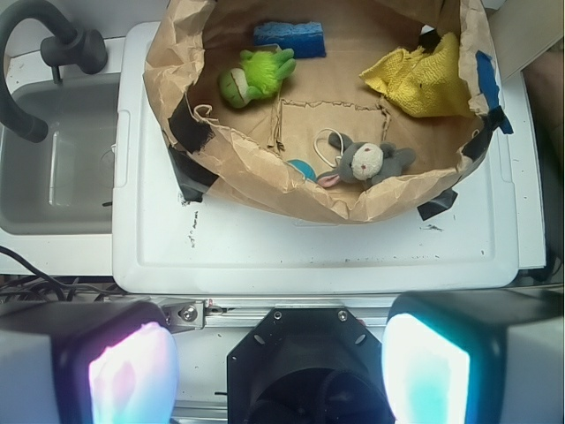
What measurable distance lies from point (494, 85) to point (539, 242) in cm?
20.1

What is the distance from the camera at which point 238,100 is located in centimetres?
27.3

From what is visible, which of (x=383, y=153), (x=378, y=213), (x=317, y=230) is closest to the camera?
(x=378, y=213)

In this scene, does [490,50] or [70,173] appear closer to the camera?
[490,50]

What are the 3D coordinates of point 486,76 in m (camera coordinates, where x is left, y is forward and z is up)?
(-0.148, 0.183, 0.095)

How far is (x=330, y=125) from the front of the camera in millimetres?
289

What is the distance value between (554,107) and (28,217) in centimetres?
62.4

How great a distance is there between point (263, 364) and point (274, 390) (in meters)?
0.04

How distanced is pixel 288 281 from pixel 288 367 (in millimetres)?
87

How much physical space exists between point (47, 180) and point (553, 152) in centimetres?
58.8

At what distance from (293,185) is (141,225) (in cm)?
19.7

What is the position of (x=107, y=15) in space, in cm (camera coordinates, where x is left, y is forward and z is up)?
(17.6, 29.5, 21.9)

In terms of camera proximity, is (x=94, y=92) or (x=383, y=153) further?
(x=94, y=92)

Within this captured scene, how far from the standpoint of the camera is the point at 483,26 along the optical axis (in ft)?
0.62

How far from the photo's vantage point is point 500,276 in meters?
0.28

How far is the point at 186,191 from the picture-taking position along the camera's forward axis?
279 millimetres

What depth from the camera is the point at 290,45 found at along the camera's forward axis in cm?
28.5

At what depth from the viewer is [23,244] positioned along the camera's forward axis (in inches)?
12.10

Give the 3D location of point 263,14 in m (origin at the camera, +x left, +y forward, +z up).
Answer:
(0.005, 0.283, 0.203)

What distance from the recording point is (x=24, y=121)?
23.1cm

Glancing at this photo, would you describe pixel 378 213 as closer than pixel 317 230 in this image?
Yes

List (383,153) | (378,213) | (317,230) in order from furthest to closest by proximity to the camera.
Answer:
(317,230) → (383,153) → (378,213)

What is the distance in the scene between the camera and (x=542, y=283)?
11.11 inches
